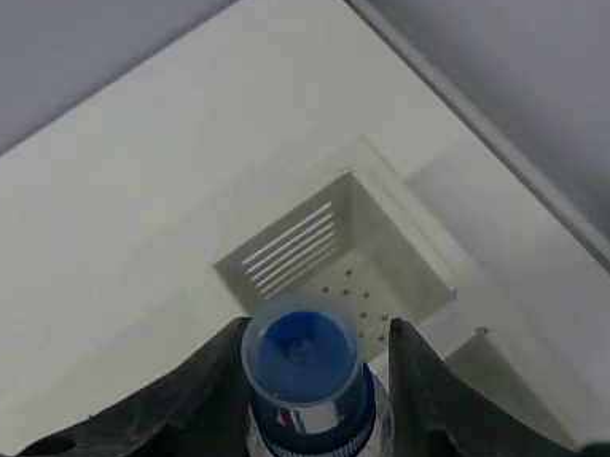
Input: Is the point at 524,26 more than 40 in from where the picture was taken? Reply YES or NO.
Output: NO.
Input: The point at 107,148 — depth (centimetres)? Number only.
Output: 45.1
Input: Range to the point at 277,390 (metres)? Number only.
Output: 0.123
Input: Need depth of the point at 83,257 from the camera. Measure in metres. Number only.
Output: 0.422
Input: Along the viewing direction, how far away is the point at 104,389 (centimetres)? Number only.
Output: 38.8
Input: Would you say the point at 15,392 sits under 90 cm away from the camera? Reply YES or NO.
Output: YES.
